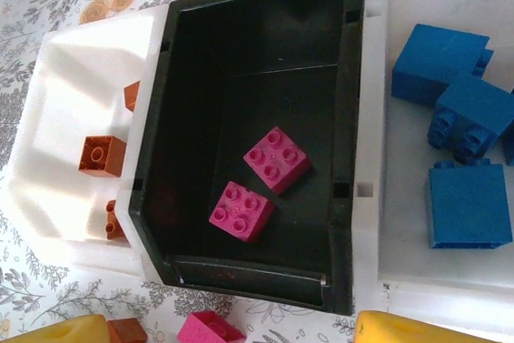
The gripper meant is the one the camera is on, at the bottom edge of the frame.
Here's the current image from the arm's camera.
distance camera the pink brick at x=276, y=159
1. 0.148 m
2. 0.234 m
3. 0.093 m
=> 2
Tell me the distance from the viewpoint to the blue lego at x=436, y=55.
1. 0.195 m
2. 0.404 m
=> 1
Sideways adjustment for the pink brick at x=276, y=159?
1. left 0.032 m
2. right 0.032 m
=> 2
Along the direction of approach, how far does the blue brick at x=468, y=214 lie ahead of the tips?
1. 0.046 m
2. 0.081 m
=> 2
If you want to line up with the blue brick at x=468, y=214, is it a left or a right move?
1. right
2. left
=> 1
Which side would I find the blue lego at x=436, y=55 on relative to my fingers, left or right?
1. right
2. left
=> 1
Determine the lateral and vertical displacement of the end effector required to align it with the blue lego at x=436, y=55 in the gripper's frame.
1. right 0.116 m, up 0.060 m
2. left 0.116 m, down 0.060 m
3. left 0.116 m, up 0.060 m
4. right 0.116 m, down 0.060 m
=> 1
